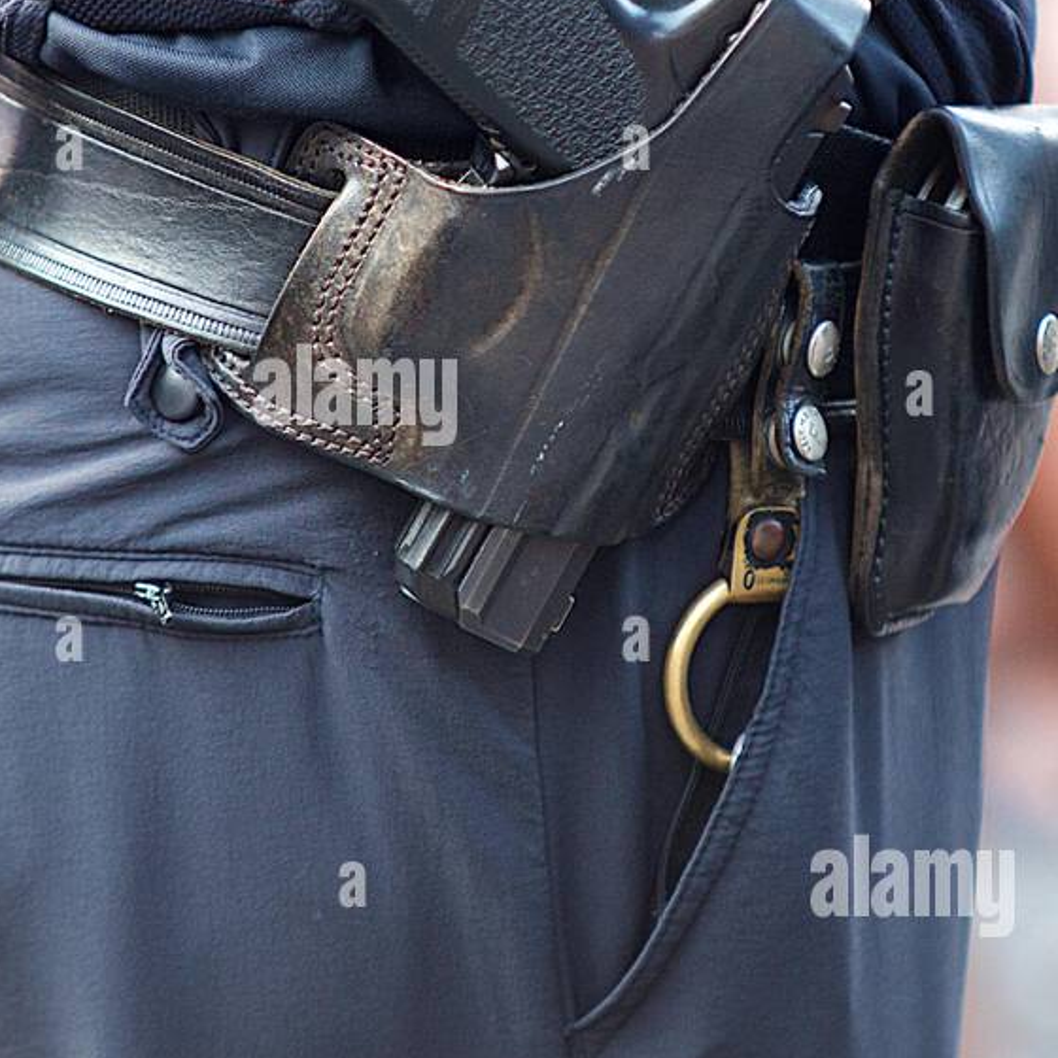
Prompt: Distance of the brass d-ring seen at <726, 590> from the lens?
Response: About 0.923 meters from the camera.

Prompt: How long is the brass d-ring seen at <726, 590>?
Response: I'd guess 0.062 meters.

